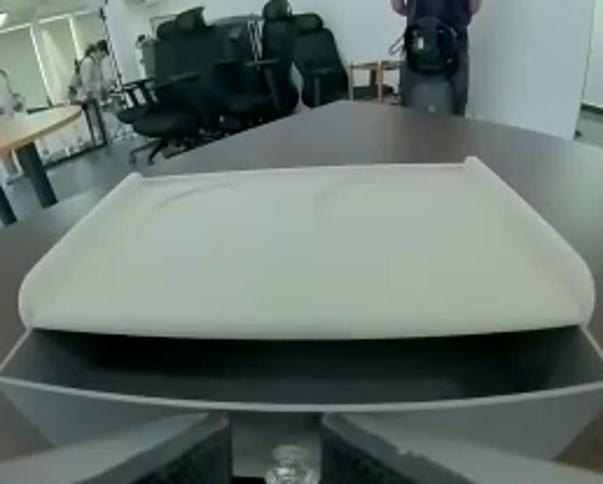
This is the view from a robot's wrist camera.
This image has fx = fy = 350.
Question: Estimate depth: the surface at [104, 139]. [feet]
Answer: 12.0

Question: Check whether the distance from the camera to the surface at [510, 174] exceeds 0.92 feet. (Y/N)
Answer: Y

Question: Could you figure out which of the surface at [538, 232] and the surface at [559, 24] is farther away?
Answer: surface at [559, 24]

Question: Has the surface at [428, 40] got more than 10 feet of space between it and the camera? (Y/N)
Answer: N

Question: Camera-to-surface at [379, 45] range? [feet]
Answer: 8.4

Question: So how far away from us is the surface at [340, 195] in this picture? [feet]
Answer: 0.7

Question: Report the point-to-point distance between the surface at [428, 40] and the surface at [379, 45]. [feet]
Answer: 3.6

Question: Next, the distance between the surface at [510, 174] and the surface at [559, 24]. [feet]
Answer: 7.7

